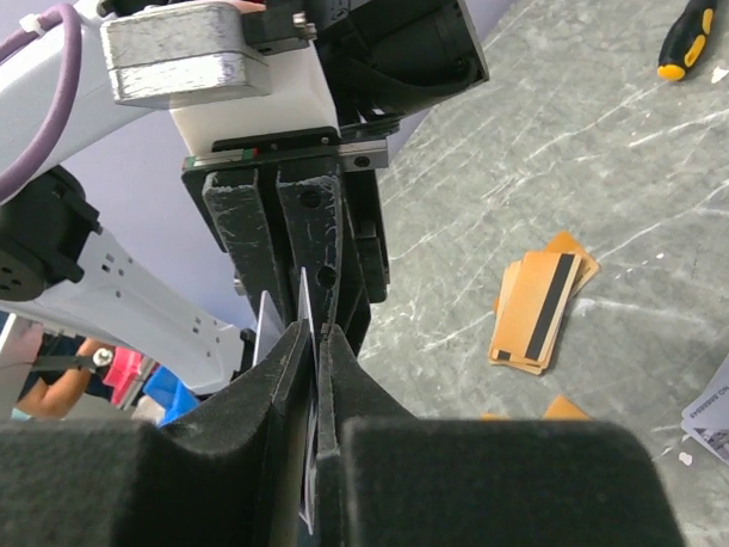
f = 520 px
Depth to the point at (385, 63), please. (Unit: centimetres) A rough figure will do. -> Its depth is about 24 centimetres.
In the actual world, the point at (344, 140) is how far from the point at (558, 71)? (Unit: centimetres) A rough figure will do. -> Straight line: 39 centimetres.
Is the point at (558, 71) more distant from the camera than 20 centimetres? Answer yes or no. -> Yes.
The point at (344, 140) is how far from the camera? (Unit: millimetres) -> 200 millimetres from the camera.
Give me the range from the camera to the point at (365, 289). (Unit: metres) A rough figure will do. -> It's 0.25 metres away.
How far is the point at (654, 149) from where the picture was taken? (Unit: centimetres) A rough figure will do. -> 39 centimetres, roughly.
